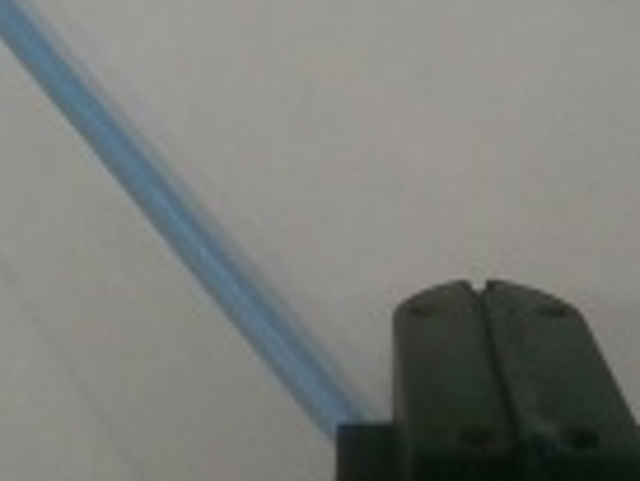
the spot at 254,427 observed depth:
0.119 m
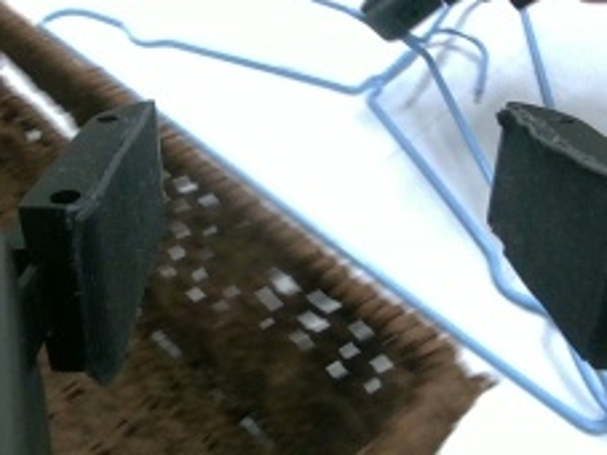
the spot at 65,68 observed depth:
0.187 m
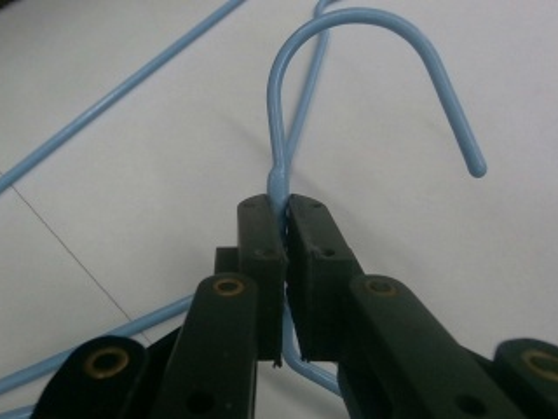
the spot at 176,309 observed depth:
0.143 m
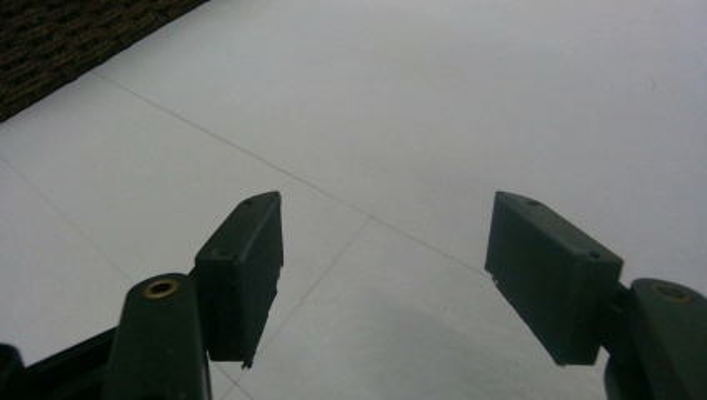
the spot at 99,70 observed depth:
0.306 m
